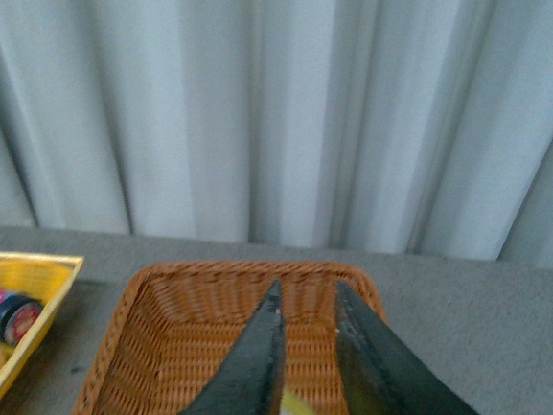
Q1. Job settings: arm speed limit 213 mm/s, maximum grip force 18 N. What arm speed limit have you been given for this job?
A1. 213 mm/s

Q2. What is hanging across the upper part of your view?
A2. A pale, pleated curtain

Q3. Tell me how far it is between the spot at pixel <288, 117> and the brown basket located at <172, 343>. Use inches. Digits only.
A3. 11.2

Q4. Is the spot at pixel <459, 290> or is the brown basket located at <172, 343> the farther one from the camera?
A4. spot at pixel <459, 290>

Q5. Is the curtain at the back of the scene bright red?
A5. No, the curtain is a pale grey or whitish colour.

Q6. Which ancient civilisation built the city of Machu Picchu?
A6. The Inca

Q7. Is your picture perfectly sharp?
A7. No, the picture looks soft and somewhat blurry.

